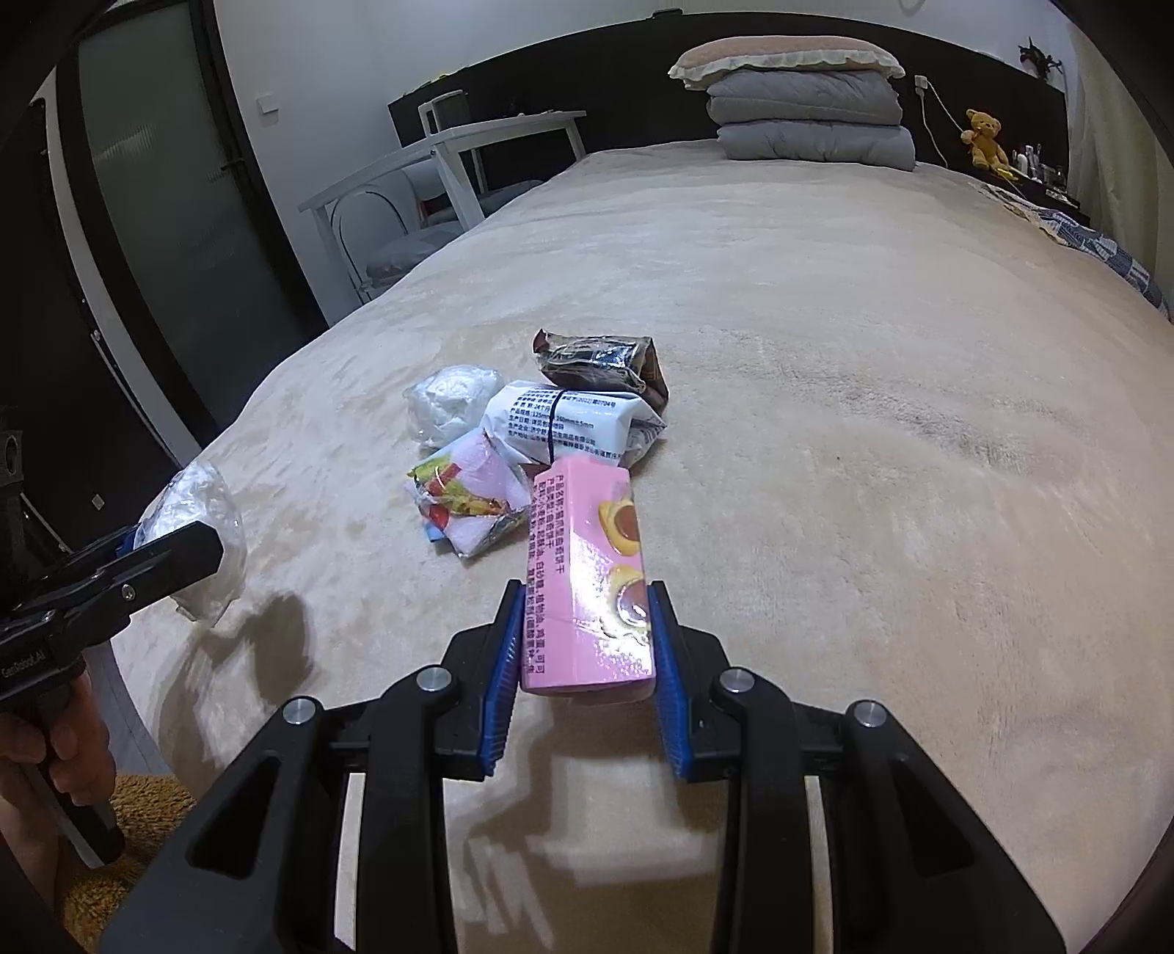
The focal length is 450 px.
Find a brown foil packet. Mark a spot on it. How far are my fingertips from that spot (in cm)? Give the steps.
Where the fingertips would meet: pixel (584, 611), depth ≈ 12.9 cm
Brown foil packet: pixel (605, 362), depth ≈ 18.8 cm
Forward = object depth - fingertip depth = 18.8 - 12.9 = 5.9 cm
Right of the fingertips ≈ 0.9 cm
Down from the fingertips ≈ -9.0 cm
Total distance = √(forward² + right² + down²) = √(5.9² + 0.9² + (-9.0)²) = 10.8 cm
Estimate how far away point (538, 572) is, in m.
0.109
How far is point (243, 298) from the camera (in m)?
1.136
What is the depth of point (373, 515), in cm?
22.5
